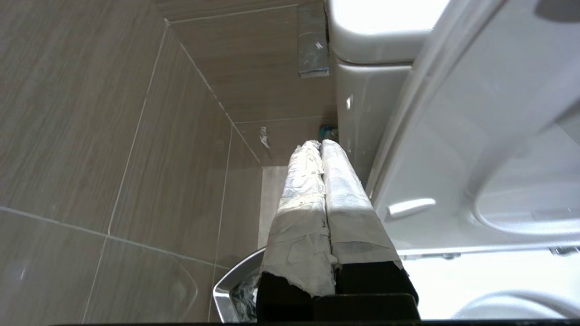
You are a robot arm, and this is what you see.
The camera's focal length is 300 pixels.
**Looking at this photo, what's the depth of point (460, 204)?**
0.295m

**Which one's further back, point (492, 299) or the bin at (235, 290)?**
the bin at (235, 290)

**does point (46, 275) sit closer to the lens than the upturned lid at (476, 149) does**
no

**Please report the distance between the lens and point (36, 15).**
0.305m

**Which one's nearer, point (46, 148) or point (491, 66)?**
point (491, 66)

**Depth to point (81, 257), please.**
0.331m

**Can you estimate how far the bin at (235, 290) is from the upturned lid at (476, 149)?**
0.532m

